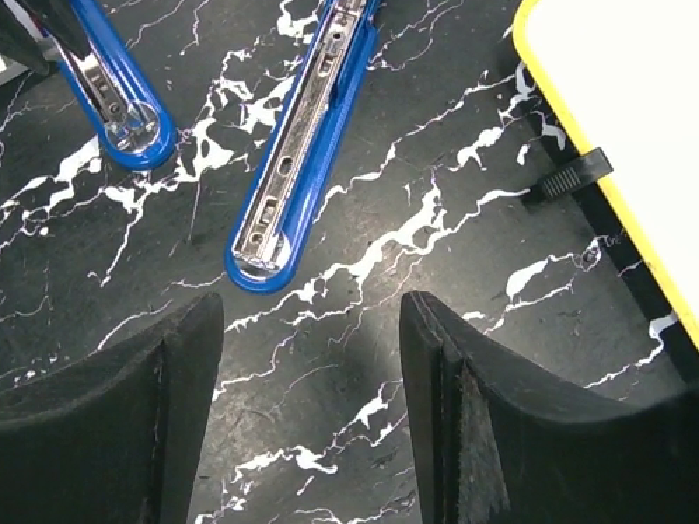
Taking pixel (638,90) as the closer one, how much farther is pixel (455,289)?
(A) 3.7 centimeters (B) 1.8 centimeters
Answer: A
Work out how far pixel (390,465) is from the camera's viewpoint.
(A) 27.1 centimeters (B) 14.3 centimeters (C) 51.2 centimeters
Answer: A
For this image, determine the depth of pixel (4,414).
(A) 3.3 centimeters (B) 6.4 centimeters (C) 12.7 centimeters
Answer: B
Now determine: pixel (175,69) or pixel (261,184), which is farther from the camera?
(A) pixel (175,69) (B) pixel (261,184)
Answer: A
Between pixel (455,289) and pixel (175,69), what's the distance?
(A) 19.0 centimeters (B) 6.7 centimeters (C) 3.9 centimeters (D) 11.2 centimeters
Answer: A
How far is pixel (675,202) from me, looking through this camera?
(A) 11.7 centimeters (B) 24.3 centimeters
Answer: B
